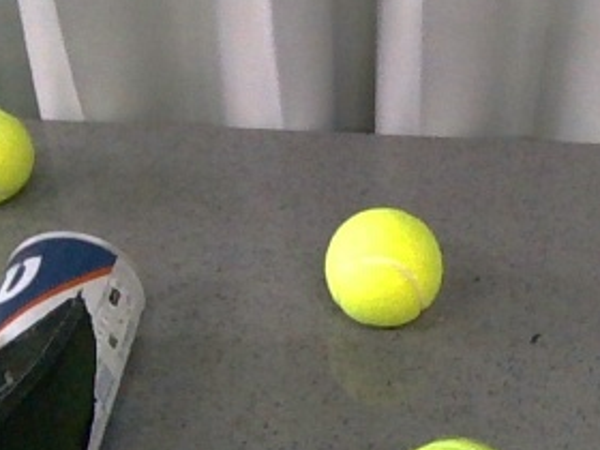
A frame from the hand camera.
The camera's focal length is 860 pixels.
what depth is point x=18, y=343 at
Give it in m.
About 0.092 m from the camera.

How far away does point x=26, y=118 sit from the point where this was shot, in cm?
I'd estimate 75.6 cm.

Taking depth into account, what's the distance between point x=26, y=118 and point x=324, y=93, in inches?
Close to 10.4 in.

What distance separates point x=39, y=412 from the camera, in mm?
Close to 90 mm.

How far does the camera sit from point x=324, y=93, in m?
Depth: 0.694 m.

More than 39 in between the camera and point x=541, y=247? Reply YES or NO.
NO

